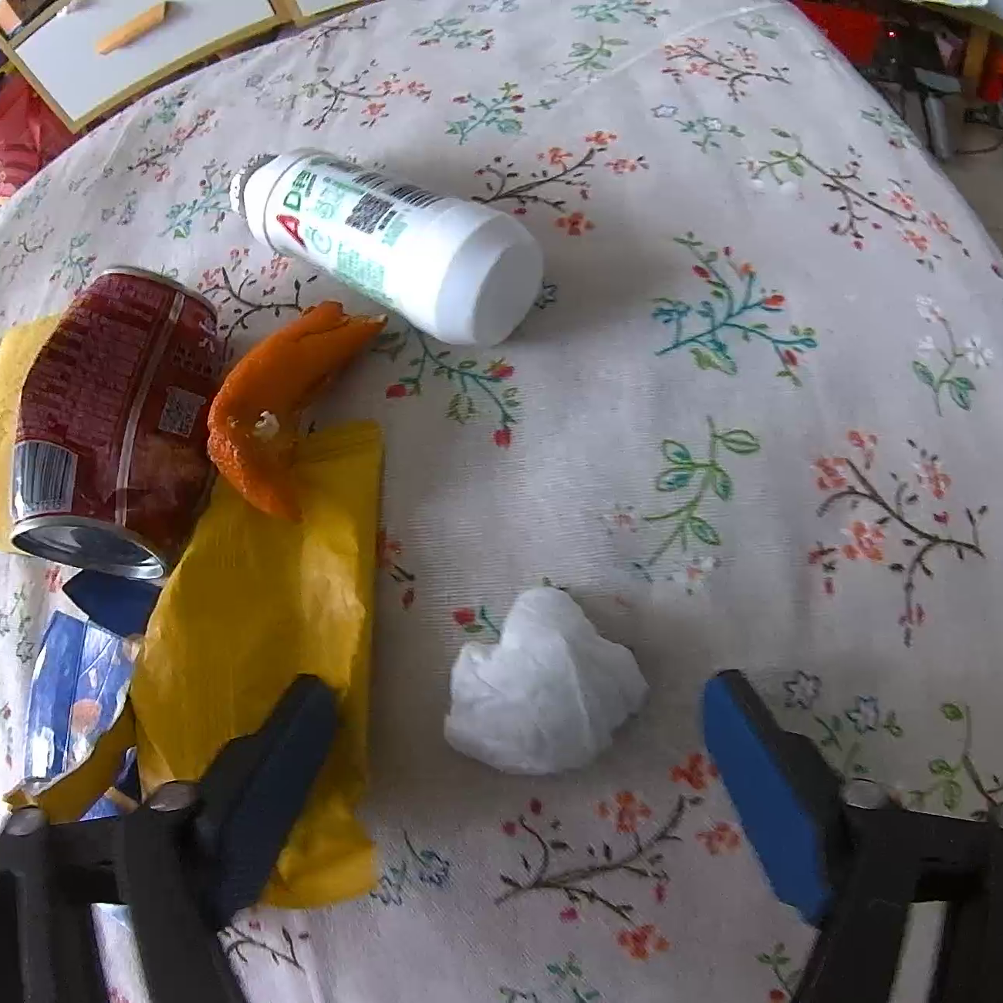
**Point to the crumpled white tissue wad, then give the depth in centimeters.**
(544, 682), 10 centimeters

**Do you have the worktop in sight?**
Yes.

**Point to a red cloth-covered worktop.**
There isn't a red cloth-covered worktop in this view.

